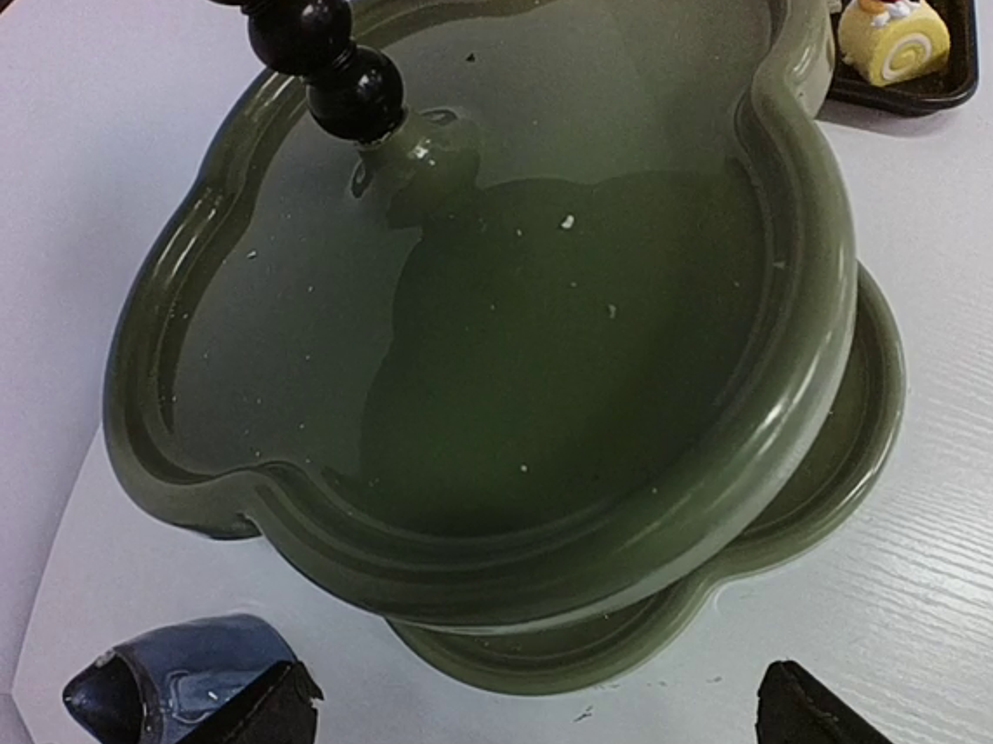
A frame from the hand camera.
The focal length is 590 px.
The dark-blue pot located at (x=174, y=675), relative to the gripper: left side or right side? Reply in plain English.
In this image, the dark-blue pot located at (x=174, y=675) sits on the gripper's left.
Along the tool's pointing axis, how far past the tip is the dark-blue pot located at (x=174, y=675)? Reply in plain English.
For the fingertips to be even with the dark-blue pot located at (x=174, y=675), the arm must advance 0.066 m.
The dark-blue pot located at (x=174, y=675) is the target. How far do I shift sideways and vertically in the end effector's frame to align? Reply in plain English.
To line the gripper up with the dark-blue pot located at (x=174, y=675) in its own frame, it should move 0.152 m to the left and 0.103 m down.
